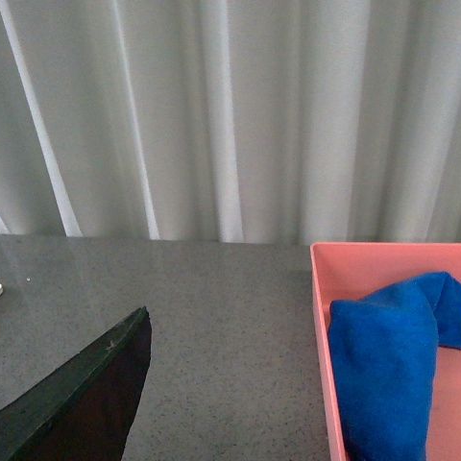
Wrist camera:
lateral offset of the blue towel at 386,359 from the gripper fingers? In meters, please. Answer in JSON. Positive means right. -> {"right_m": 0.106}
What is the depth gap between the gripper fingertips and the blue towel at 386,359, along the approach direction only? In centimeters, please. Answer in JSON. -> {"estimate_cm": 19.3}
